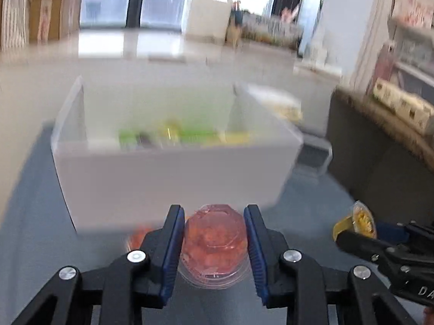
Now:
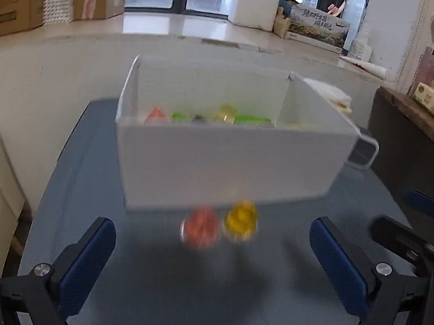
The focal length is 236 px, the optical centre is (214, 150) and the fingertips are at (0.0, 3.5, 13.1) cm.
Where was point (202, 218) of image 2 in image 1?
[143, 237]
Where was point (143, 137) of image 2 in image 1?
[81, 165]
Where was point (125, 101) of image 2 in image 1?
[66, 127]
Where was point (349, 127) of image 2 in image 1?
[290, 135]
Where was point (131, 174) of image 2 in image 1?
[73, 200]
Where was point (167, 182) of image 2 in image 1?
[108, 205]
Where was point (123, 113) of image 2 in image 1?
[64, 141]
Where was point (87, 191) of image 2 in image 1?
[40, 216]
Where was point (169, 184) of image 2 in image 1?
[110, 207]
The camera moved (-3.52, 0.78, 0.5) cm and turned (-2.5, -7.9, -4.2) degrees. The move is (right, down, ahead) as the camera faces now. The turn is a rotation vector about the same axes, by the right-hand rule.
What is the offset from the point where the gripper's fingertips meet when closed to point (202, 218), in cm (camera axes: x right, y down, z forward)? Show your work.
Same point in image 1: (143, 237)
Lens distortion: too large to triangulate
Depth by eye ≈ 23.3 cm
Right of the camera ≈ -1.2 cm
Down from the camera ≈ 7.0 cm
Offset = (right, down, depth) - fingertips = (-1.2, 7.0, 23.3) - (0.0, 3.5, 13.1) = (-1.2, 3.5, 10.2) cm
If I closed now, would that point be between the fingertips? no
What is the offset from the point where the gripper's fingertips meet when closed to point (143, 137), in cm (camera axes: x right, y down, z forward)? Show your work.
Same point in image 1: (81, 165)
Lens distortion: too large to triangulate
Depth by eye ≈ 20.2 cm
Right of the camera ≈ -6.3 cm
Down from the camera ≈ -1.2 cm
Offset = (right, down, depth) - fingertips = (-6.3, -1.2, 20.2) - (0.0, 3.5, 13.1) = (-6.3, -4.7, 7.1) cm
If I closed now, would that point be between the fingertips? no
